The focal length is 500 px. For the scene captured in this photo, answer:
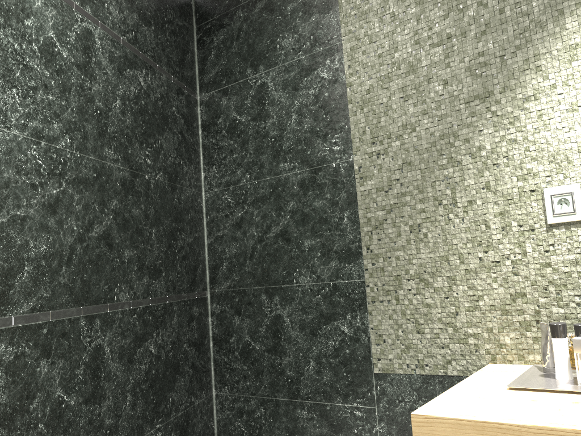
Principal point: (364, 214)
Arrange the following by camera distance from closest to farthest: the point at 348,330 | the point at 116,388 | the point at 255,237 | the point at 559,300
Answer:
the point at 559,300, the point at 116,388, the point at 348,330, the point at 255,237

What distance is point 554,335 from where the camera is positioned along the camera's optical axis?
156 centimetres

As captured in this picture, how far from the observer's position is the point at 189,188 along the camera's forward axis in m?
2.65

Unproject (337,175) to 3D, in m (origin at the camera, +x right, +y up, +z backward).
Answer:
(-0.13, 0.18, -2.31)

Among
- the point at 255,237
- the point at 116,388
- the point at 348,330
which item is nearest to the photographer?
the point at 116,388

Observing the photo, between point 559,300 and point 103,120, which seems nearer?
point 559,300

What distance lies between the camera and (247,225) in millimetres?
2611

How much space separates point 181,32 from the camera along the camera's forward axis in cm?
274

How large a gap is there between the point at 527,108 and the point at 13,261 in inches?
69.3

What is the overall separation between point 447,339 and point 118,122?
1.61 meters

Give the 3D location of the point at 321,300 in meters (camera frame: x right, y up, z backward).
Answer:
(-0.20, -0.40, -2.33)

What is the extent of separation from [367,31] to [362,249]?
38.8 inches

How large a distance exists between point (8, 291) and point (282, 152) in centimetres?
134

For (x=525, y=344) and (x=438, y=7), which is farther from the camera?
(x=438, y=7)

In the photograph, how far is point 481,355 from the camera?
189cm

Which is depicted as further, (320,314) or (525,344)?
(320,314)

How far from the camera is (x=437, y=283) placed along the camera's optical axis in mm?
2004

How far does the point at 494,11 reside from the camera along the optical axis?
193cm

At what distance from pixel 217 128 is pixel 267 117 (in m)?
0.38

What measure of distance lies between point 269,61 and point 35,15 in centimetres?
112

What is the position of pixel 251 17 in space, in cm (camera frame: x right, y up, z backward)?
(-61, 105, -266)

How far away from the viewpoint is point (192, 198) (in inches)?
105

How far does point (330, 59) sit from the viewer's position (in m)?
2.36
